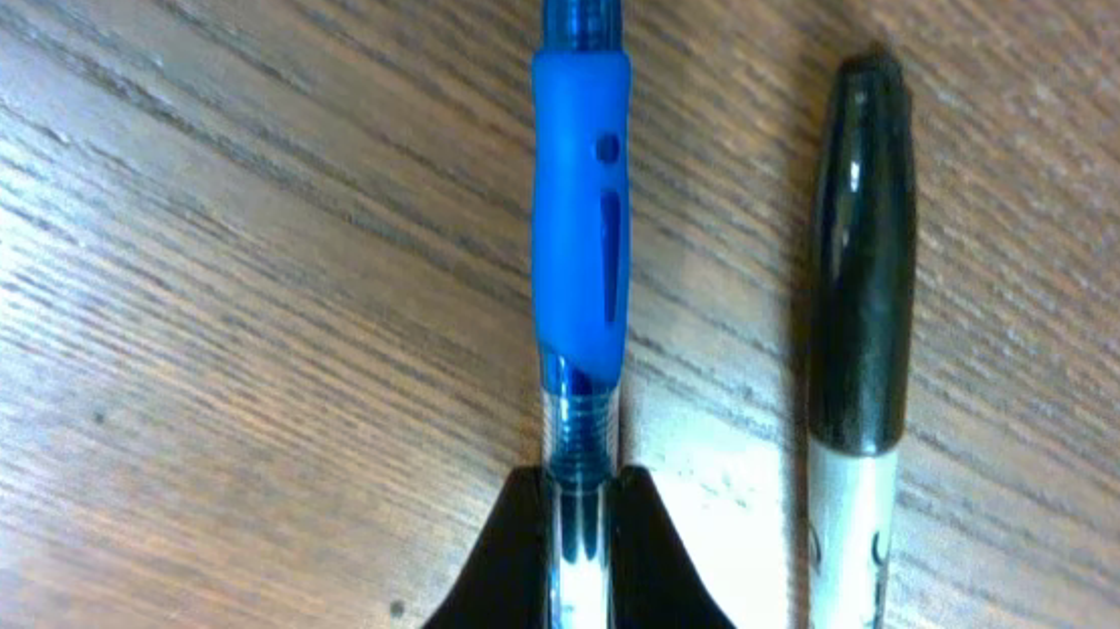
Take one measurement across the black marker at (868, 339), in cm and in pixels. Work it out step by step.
Actual size ≈ 1.2 cm
Endpoints: (812, 337), (909, 341)
Size in the image = √((909 − 812)² + (341 − 337)²) = 97 px
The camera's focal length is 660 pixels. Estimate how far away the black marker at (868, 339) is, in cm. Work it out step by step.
Depth = focal length × actual size / size in the image = 660 × 1.2 / 97 = 8.2 cm
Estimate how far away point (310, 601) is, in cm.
10.6
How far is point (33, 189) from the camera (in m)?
0.079
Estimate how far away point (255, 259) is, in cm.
8.5
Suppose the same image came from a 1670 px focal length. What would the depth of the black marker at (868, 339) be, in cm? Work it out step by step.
Depth = focal length × actual size / size in the image = 1670 × 1.2 / 97 = 20.7 cm
